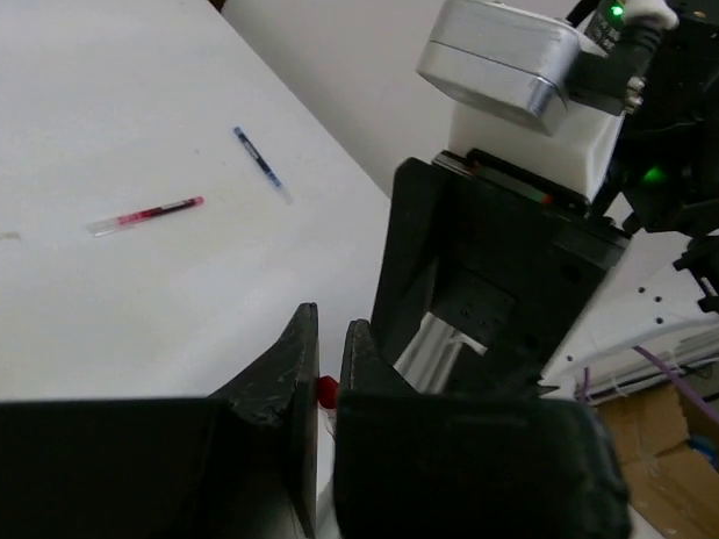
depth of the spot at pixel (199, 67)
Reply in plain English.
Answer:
Measured from the camera, the spot at pixel (199, 67) is 70.2 cm away.
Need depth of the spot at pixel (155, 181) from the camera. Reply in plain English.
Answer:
The estimated depth of the spot at pixel (155, 181) from the camera is 53.7 cm.
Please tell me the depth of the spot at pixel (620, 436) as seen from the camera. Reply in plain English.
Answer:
The spot at pixel (620, 436) lies at roughly 78.5 cm from the camera.
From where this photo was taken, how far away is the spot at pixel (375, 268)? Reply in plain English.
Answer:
From the viewpoint of this photo, the spot at pixel (375, 268) is 71.0 cm away.
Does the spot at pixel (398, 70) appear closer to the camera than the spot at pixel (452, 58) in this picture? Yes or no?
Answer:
No
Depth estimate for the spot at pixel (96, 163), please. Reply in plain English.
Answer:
In this image, the depth of the spot at pixel (96, 163) is roughly 50.3 cm.
